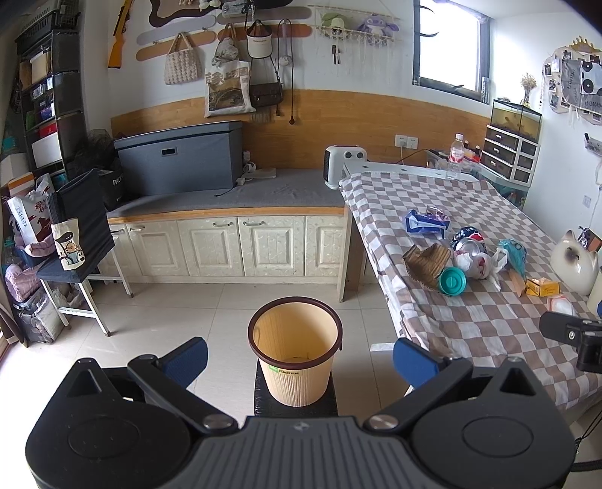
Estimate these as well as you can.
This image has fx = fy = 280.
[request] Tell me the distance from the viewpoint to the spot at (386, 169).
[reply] Approx. 1.11 meters.
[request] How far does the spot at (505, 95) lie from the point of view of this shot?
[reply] Approx. 1.25 meters.
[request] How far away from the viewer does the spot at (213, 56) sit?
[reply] Approx. 1.29 meters.
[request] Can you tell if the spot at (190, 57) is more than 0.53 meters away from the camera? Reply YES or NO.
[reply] YES.
